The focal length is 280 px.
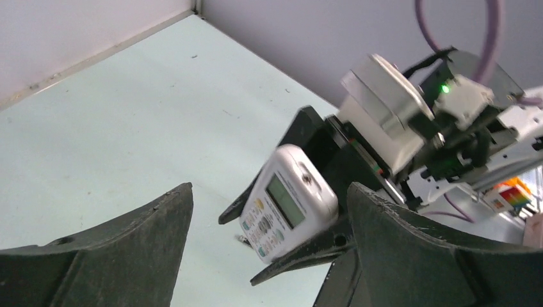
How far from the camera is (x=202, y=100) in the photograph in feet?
2.253

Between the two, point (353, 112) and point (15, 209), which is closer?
point (353, 112)

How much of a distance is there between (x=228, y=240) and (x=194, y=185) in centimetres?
13.2

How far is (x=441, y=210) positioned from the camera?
712 millimetres

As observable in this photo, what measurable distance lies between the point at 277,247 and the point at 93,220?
427 mm

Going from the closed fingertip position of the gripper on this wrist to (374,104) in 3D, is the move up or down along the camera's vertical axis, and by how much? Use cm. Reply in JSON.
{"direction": "up", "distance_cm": 4.6}

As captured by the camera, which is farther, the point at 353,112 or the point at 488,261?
the point at 353,112

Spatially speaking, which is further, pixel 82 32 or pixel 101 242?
pixel 82 32

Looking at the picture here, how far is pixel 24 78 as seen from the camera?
56.4 cm

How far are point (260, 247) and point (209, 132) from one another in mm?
468

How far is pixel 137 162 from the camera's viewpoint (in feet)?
1.824

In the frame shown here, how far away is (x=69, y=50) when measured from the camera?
2.006 feet

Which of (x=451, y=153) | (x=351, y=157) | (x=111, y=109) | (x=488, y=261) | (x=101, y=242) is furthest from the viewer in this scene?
(x=111, y=109)

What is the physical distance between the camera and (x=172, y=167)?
57.2 cm

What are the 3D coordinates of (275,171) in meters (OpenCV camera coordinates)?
(0.001, 0.011, 0.168)

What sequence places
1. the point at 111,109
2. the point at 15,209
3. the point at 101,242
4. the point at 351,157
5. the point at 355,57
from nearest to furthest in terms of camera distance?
the point at 101,242
the point at 351,157
the point at 15,209
the point at 111,109
the point at 355,57

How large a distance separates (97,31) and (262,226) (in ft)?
2.267

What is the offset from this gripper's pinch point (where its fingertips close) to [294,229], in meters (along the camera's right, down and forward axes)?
(0.015, 0.029, 0.025)

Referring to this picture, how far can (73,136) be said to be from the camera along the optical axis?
54.5 cm

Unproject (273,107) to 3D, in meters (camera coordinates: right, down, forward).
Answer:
(-0.001, -0.124, 0.742)

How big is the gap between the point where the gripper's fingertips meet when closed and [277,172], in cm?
1.9

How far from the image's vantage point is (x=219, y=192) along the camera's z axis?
22.58 inches

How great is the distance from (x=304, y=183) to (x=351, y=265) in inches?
19.17

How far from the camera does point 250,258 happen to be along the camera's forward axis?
0.521 m

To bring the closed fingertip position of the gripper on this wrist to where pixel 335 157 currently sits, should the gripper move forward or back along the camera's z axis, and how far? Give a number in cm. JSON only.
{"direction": "forward", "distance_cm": 5.5}

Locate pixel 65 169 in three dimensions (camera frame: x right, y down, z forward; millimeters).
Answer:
(-388, 29, 509)

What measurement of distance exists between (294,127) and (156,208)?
0.129 meters
